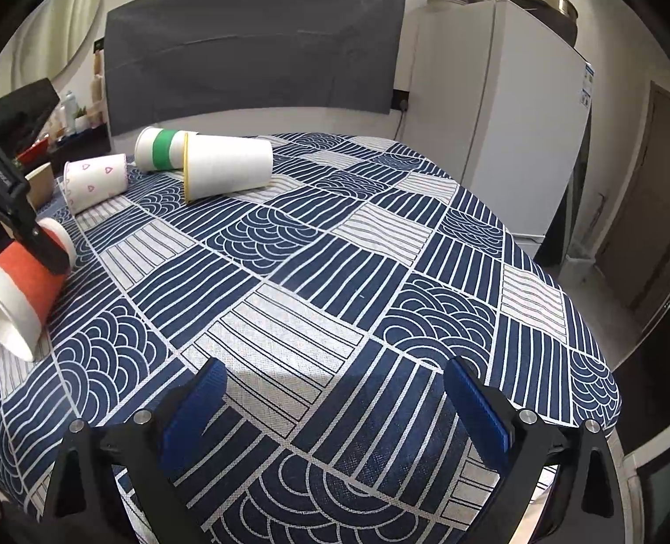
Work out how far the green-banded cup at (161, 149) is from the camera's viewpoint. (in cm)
Approximately 28.9 centimeters
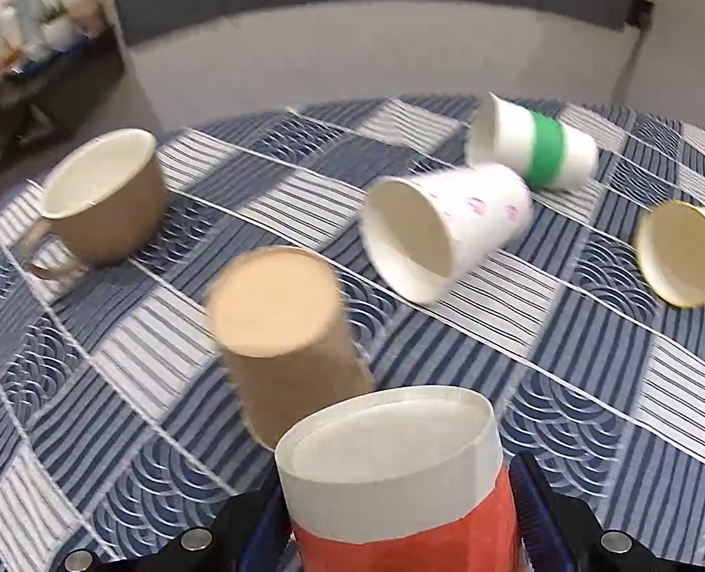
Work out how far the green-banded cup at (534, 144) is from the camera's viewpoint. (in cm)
Approximately 28.0 centimeters
